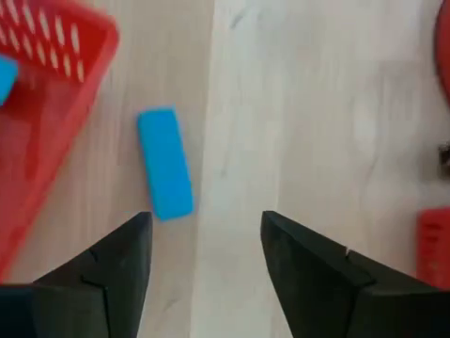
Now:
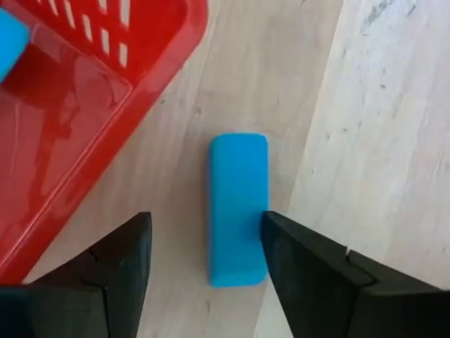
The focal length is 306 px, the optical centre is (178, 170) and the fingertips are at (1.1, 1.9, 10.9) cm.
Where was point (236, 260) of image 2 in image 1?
[168, 195]
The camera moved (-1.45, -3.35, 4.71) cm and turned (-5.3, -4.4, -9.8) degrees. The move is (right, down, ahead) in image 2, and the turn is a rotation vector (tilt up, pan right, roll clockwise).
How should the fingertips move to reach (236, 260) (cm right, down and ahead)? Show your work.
In image 1: (168, 195)
Lens distortion: small
With the camera's turn undone = (168, 195) rotated by (5.3, 4.4, 9.8) degrees = (190, 167)
Shift in y = 167 − 260 = -93 px
Pixels from centre = 167 − 170 = -3 px
Depth = (focal length × move down − pixels from centre × move ahead) / shift = (306 × (-3.35) − (-3) × 4.71) / (-93) = (-1025.1 − (-14.13)) / (-93) = -1010.97 / (-93) = 10.9 cm
Right of the camera = (x − centre x) × depth / focal length = (236 − 178) × 10.9 / 306 = 2.1 cm
Down from the camera = (y − centre y) × depth / focal length = (260 − 170) × 10.9 / 306 = 3.2 cm
Offset = (right, down, depth) − fingertips = (2.1, 3.2, 10.9) − (1.1, 1.9, 10.9) = (1.0, 1.3, 0.0) cm
If I closed now, would that point be between the fingertips? maybe
